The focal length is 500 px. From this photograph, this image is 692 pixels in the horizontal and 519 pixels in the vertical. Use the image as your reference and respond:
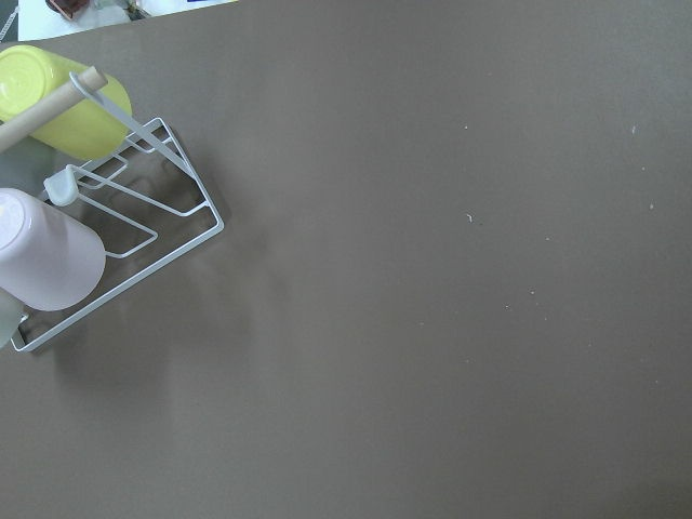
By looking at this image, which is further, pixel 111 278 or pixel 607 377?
pixel 111 278

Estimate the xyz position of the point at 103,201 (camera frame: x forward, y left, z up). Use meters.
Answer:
(0.500, 0.242, 0.061)

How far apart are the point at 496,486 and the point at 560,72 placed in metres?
0.372

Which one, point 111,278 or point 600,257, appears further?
point 111,278

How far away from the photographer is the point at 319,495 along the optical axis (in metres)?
0.428

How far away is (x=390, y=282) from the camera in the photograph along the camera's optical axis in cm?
45.2

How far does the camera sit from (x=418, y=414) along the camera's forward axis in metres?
0.430

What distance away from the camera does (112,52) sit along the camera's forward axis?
527mm

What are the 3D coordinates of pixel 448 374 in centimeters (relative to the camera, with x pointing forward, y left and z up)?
(43.3, -8.8, -9.7)

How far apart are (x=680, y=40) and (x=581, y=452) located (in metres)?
0.380

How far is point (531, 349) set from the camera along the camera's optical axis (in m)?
0.428

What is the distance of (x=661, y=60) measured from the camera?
1.499 ft

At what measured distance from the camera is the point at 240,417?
448mm

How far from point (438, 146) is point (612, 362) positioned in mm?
240

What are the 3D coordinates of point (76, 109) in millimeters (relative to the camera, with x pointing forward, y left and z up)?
(365, 197, 111)

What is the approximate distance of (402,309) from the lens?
0.447 meters

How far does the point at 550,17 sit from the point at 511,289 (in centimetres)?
26.3

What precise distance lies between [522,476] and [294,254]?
271mm

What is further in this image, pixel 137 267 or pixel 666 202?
pixel 137 267

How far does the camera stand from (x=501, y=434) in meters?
0.419

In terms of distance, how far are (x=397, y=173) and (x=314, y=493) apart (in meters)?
0.293
